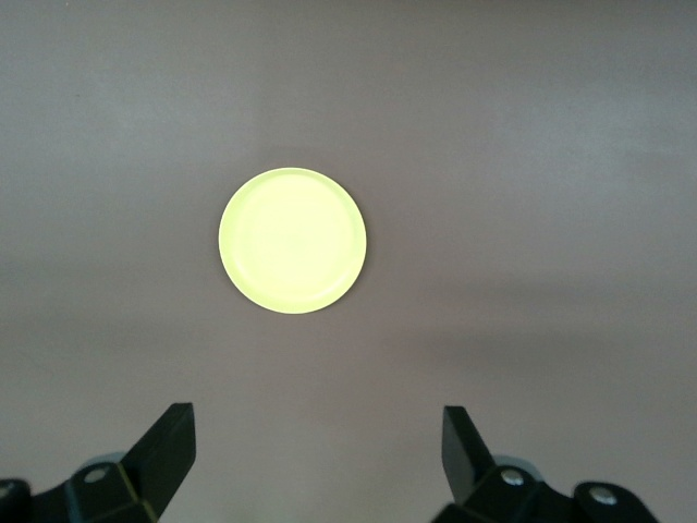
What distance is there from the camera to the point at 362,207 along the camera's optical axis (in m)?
0.54

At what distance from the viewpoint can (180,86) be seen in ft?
1.68

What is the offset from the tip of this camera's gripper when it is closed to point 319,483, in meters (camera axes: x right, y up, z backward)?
(-0.035, -0.261, -0.448)

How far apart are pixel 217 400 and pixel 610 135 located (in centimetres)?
62.7

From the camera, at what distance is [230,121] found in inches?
20.43

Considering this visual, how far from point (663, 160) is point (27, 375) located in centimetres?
89.4

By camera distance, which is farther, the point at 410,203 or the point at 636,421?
the point at 636,421

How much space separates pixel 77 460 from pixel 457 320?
1.887ft

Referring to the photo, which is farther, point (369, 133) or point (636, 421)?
point (636, 421)

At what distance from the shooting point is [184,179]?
53.0 cm

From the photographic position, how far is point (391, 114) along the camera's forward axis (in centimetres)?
52.1

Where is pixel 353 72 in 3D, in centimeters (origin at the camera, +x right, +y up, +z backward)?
(0.3, 23.2, -51.1)

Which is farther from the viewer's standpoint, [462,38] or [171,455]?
[462,38]

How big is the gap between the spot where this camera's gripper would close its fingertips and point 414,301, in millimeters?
411

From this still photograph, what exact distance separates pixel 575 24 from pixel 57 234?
700 mm

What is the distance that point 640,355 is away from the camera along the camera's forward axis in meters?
0.58

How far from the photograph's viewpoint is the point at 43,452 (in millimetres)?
596

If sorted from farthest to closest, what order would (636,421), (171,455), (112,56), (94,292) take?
(636,421)
(94,292)
(112,56)
(171,455)

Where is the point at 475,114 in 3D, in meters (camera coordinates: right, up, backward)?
(0.154, 0.184, -0.522)

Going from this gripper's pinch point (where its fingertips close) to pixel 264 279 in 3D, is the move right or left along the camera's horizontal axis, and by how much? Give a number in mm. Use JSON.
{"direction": "left", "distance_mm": 102}

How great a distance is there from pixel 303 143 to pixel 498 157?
24.6 cm

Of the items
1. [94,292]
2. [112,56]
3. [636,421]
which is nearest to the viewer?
[112,56]

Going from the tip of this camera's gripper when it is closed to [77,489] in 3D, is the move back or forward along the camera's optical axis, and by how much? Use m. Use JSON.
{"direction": "back", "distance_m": 0.063}

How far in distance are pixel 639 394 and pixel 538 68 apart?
0.47 m

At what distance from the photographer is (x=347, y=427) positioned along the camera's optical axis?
596mm

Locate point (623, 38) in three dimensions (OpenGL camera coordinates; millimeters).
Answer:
(332, 274, -509)

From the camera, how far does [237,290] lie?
21.96 inches
